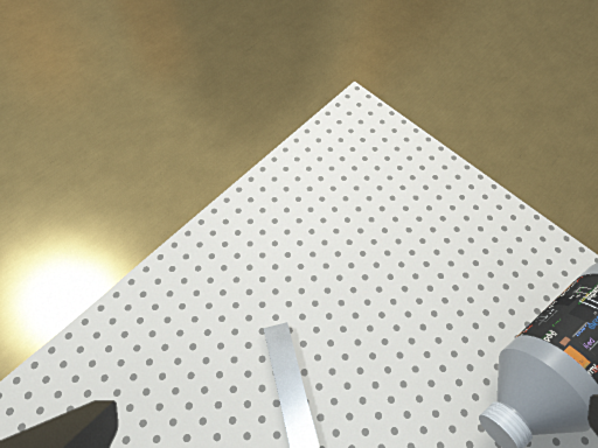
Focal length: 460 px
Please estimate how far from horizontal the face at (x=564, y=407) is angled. 40 degrees.
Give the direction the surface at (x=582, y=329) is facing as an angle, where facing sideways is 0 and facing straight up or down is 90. 64 degrees.
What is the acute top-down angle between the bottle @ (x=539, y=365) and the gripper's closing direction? 38 degrees.
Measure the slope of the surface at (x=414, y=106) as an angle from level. 0 degrees.
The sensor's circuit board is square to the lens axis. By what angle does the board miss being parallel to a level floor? 25 degrees.
